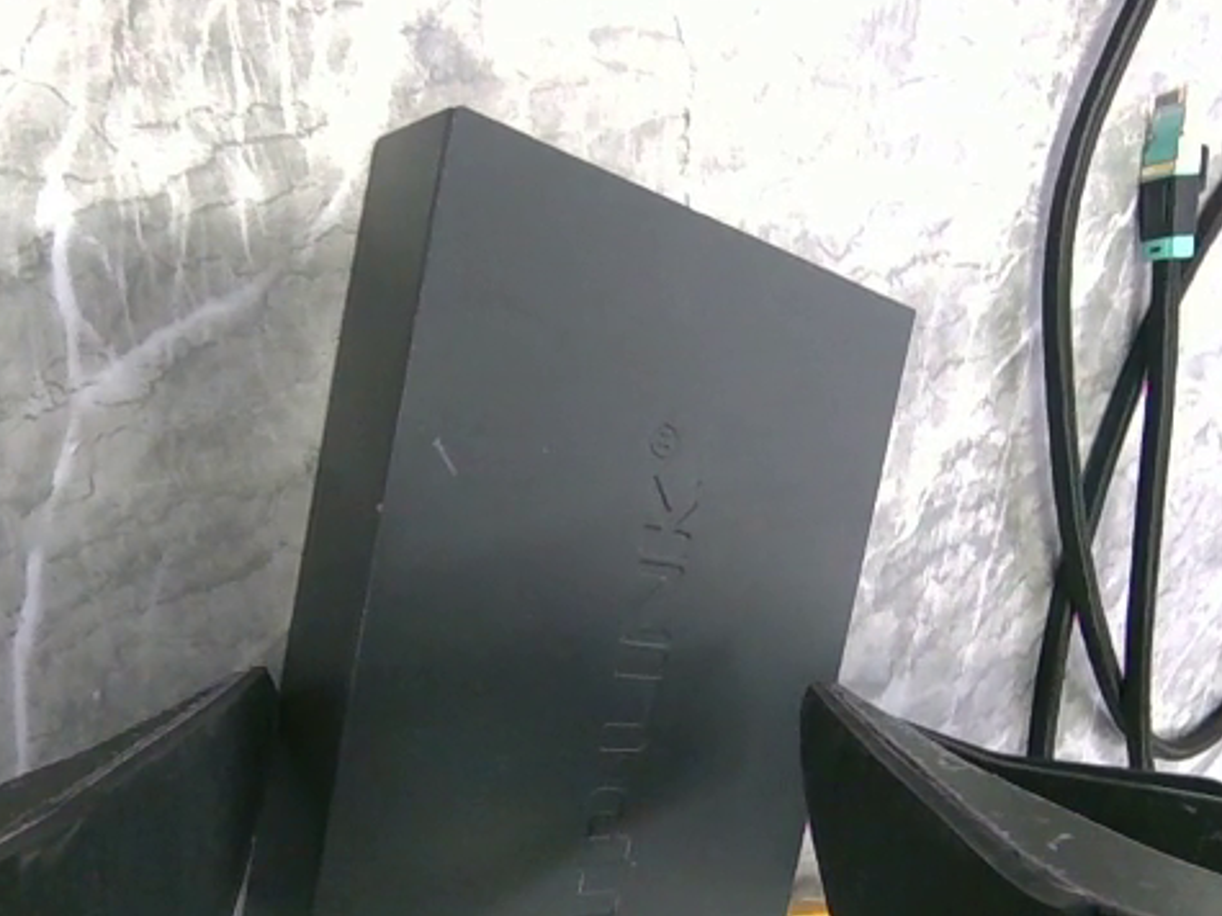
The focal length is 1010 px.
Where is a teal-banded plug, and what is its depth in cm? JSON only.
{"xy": [1174, 163], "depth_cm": 25.8}
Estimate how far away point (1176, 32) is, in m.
0.265
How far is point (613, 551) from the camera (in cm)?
14.9
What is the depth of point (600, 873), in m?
0.159
